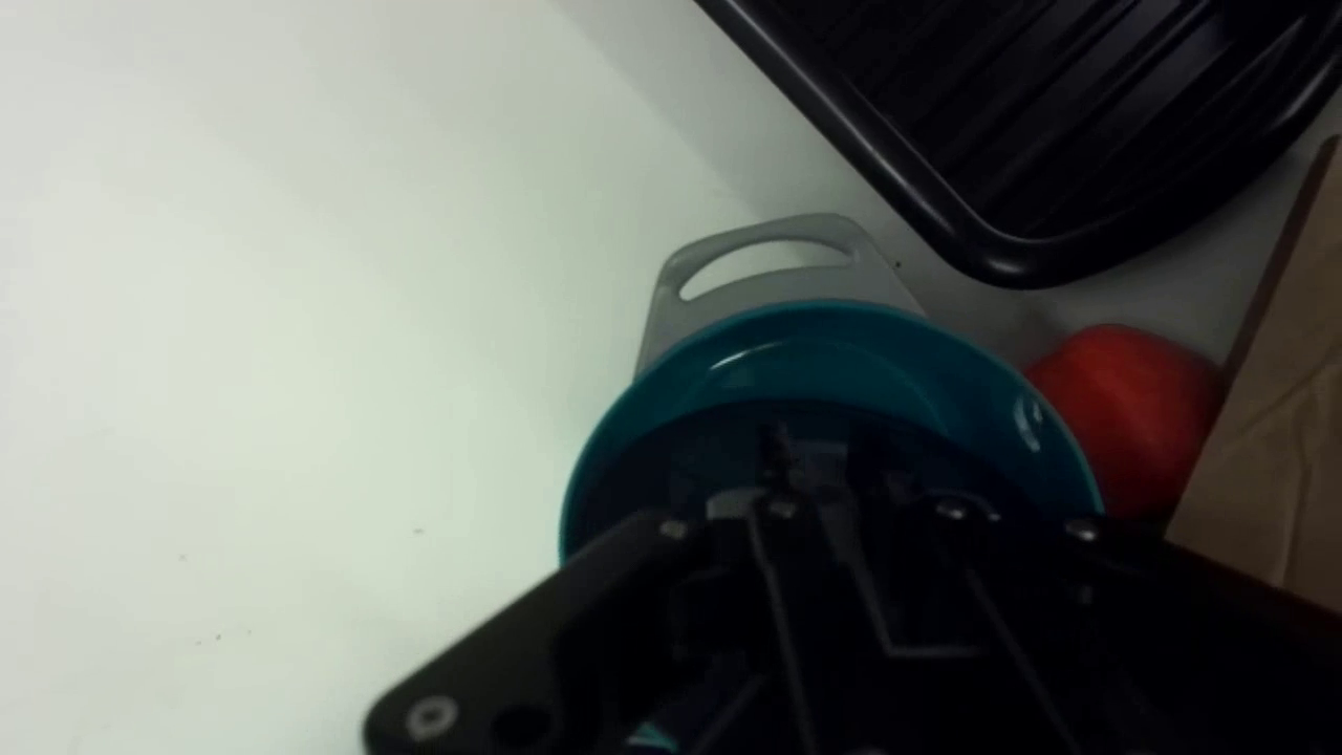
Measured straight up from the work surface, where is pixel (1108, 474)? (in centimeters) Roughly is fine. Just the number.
4

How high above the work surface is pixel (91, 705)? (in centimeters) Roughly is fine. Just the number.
0

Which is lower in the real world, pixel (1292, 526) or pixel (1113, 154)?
pixel (1113, 154)

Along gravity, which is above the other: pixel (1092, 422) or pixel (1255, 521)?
pixel (1255, 521)

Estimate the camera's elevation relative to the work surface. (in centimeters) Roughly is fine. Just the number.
25

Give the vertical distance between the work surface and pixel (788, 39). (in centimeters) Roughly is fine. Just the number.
3

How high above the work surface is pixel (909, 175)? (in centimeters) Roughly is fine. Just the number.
3

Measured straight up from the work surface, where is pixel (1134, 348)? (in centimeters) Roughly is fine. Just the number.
3

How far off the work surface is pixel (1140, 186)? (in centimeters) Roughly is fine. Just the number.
3

